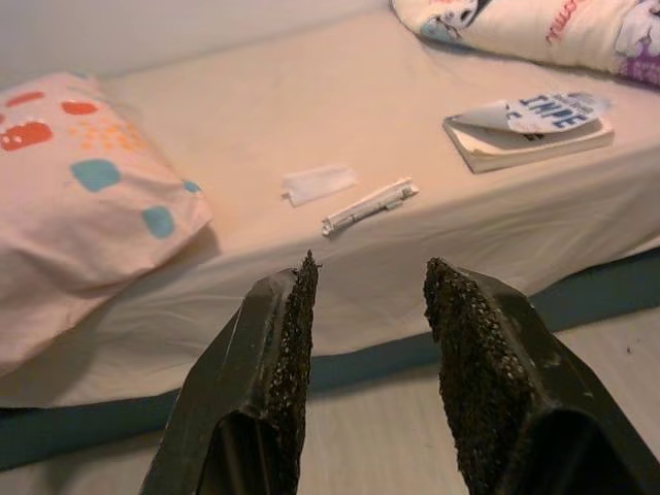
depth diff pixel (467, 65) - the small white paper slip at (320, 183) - 0.18 m.
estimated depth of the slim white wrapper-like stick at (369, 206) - 0.59 m.
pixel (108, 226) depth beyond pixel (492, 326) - 0.48 m.
